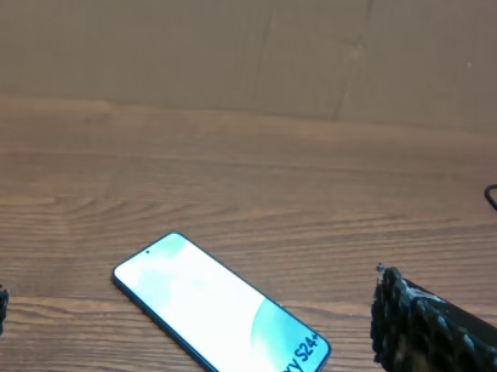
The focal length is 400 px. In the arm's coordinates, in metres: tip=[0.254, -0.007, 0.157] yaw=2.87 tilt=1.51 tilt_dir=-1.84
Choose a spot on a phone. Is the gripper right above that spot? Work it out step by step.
Phone: at (243, 336)
Where the gripper would land: below the image
Offset right in the image ≈ 0.057 m
Offset up in the image ≈ 0.109 m
Image right, in the arm's axes = (cos(yaw), sin(yaw)) = (cos(2.87), sin(2.87)) = (-0.963, 0.268)
Image up, in the arm's axes = (-sin(yaw), cos(yaw)) = (-0.268, -0.963)
Move = offset right * image right + offset up * image up = 0.057 * (-0.963, 0.268) + 0.109 * (-0.268, -0.963) = (-0.084, -0.090) m
Goal = tip + move = (0.254, -0.007) + (-0.084, -0.090) = (0.170, -0.097) m
Length of the move = sqrt((-0.084)^2 + (-0.090)^2) = 0.123 m
Lined up (within 0.02 m)? 0.123 >= 0.02, so no
